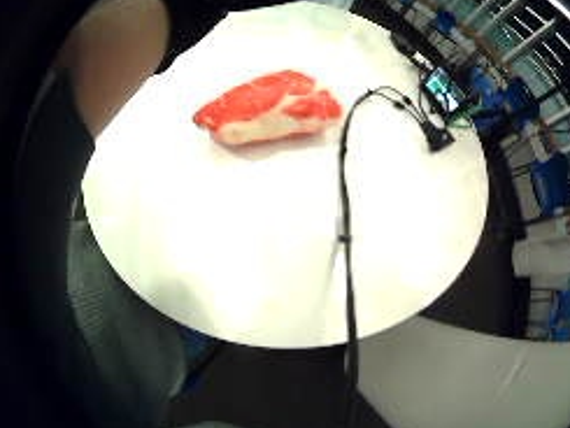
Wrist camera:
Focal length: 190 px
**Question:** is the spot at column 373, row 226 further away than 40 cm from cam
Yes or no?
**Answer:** No.

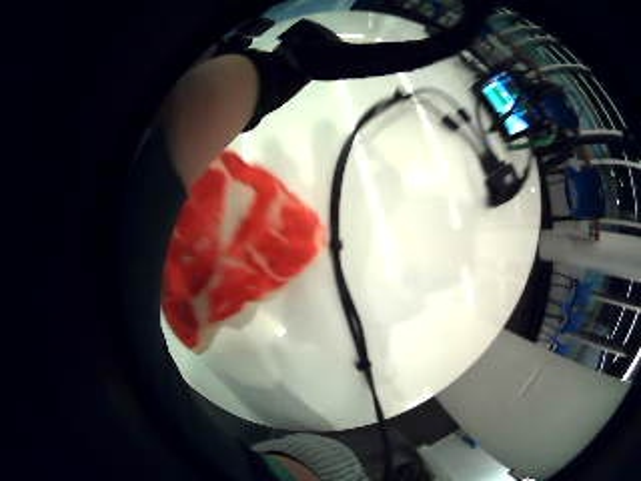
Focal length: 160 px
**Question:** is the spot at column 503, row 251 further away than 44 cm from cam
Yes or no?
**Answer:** No.

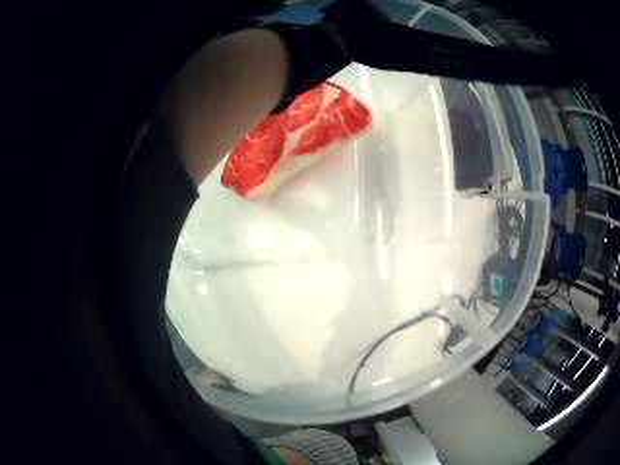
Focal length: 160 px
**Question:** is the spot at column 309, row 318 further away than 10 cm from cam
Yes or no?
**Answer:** Yes.

